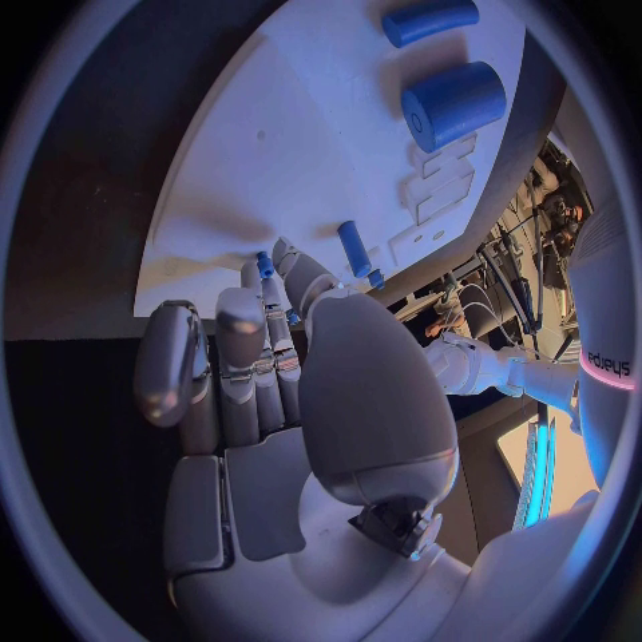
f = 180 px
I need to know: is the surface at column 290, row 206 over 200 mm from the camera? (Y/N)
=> N
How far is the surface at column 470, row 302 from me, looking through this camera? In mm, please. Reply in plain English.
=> The camera is separated from the surface at column 470, row 302 by 1142 mm.
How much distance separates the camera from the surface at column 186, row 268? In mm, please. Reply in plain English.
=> The surface at column 186, row 268 has a depth from the camera of 128 mm.
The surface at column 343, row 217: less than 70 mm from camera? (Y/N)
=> N
